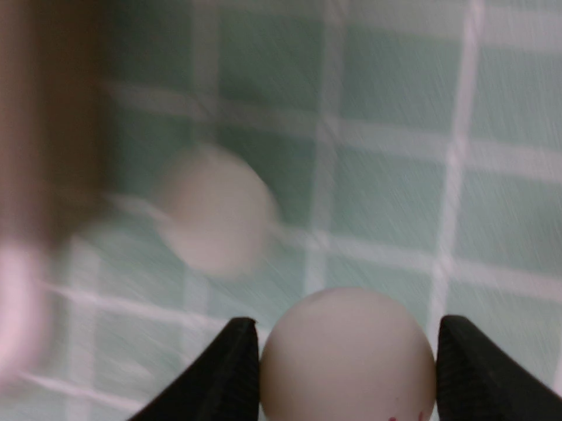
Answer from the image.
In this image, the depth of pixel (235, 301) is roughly 190 mm.
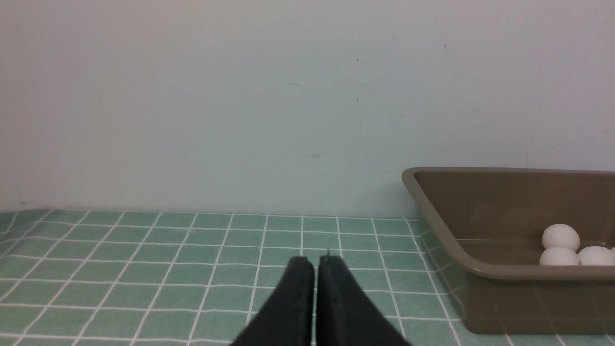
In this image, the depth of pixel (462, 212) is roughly 541 mm.
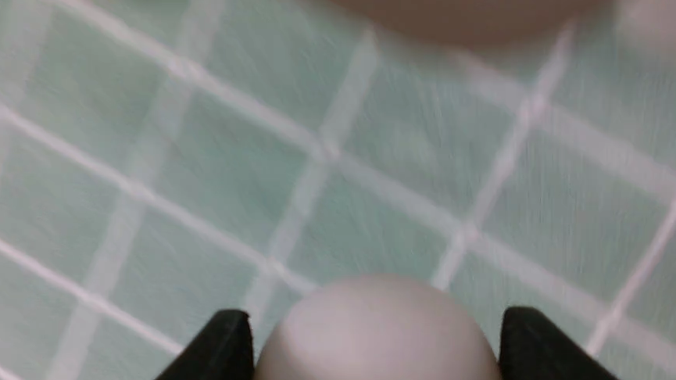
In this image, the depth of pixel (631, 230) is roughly 211 mm.
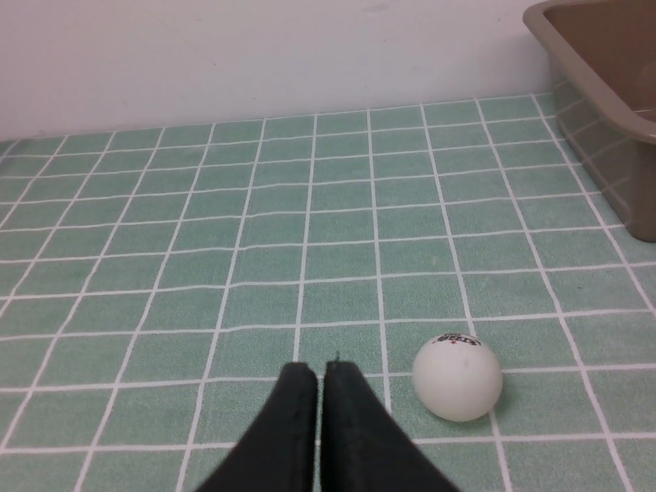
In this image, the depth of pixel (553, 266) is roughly 367 mm.
